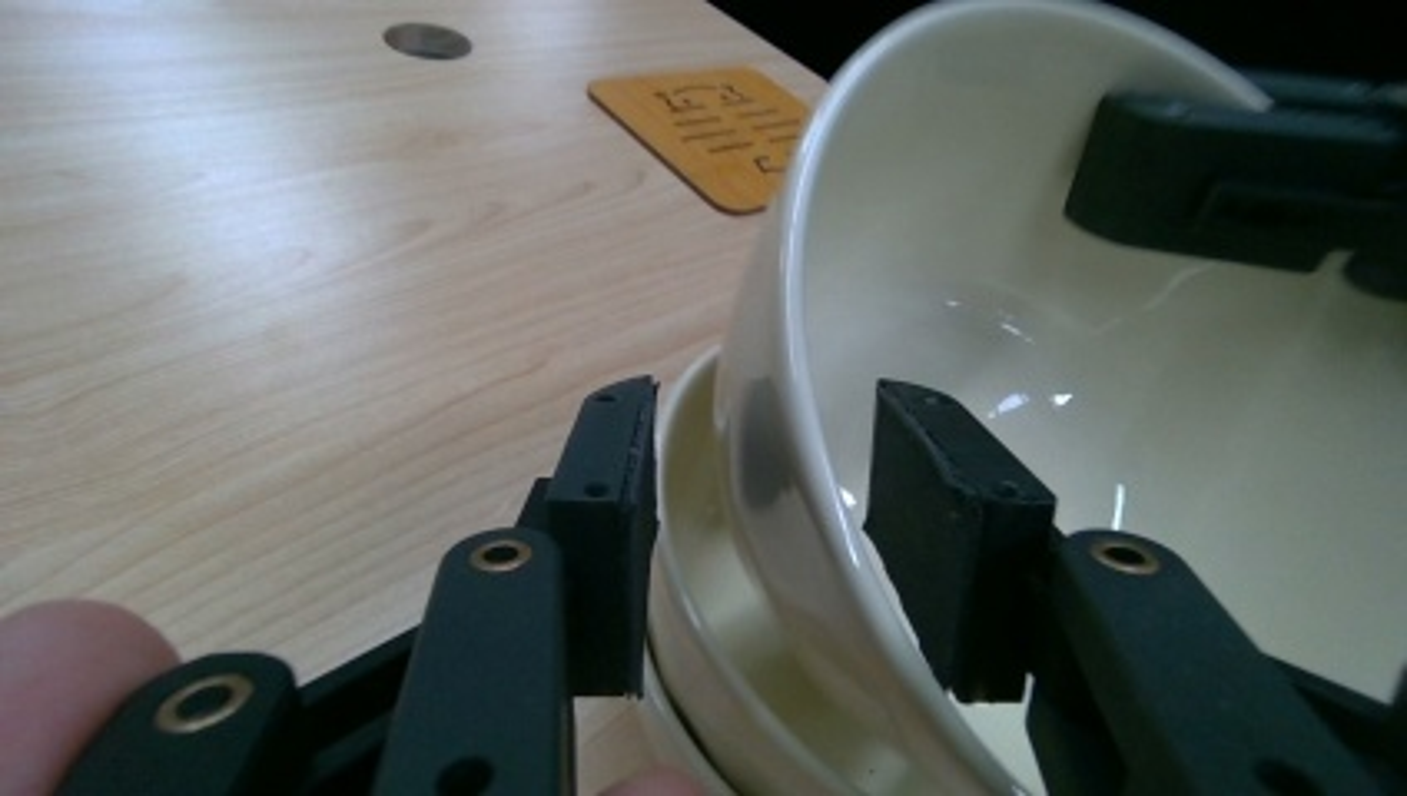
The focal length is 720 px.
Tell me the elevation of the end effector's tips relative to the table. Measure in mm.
The drop is 112 millimeters.
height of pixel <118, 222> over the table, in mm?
Its height is 0 millimeters.
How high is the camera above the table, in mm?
The camera is at 195 millimeters.
